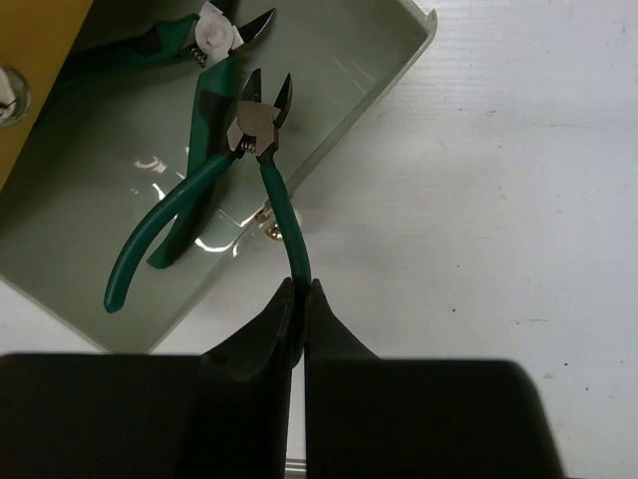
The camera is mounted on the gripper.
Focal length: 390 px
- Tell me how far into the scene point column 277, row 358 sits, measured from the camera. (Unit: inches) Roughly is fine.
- 3 in
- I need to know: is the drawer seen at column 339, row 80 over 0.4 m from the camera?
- nope
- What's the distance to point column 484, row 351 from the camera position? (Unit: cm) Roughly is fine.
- 29 cm
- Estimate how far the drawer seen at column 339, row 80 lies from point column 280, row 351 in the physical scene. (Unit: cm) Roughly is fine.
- 19 cm
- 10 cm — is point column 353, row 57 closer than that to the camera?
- nope
